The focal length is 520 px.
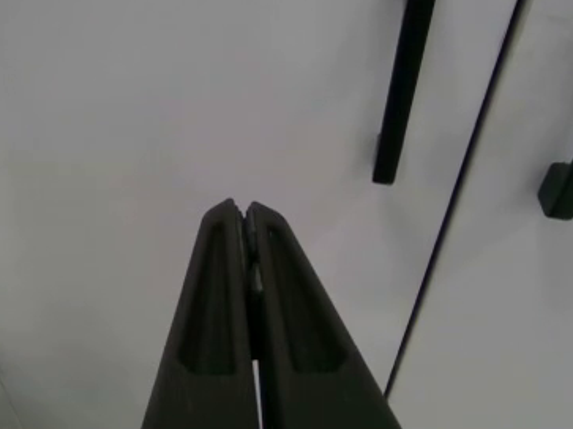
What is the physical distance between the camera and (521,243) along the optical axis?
0.867 ft

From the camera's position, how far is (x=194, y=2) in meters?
0.225

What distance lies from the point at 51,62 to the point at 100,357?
0.253m

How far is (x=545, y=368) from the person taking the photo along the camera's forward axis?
30.9 cm

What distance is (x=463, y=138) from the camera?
0.240m

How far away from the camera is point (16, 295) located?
14.91 inches

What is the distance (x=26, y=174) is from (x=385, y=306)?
234mm

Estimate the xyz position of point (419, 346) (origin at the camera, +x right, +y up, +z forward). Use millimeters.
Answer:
(78, -80, 320)

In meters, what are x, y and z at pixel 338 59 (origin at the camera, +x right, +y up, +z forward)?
(0.022, 0.067, 0.230)

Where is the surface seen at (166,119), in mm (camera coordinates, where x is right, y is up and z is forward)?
(-62, 49, 260)

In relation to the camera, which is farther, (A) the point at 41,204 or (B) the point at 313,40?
(A) the point at 41,204

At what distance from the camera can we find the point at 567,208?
0.238 m

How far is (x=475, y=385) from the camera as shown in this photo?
331 millimetres

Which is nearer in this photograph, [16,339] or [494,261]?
[494,261]

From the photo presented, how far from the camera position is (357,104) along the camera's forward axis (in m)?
0.240

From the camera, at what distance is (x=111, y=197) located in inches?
11.79

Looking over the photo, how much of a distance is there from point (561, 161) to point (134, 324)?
0.285m

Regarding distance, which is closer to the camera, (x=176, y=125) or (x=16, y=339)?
(x=176, y=125)

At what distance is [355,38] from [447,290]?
0.476ft

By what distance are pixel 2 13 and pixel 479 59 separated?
0.733 ft

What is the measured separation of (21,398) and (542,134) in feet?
1.685
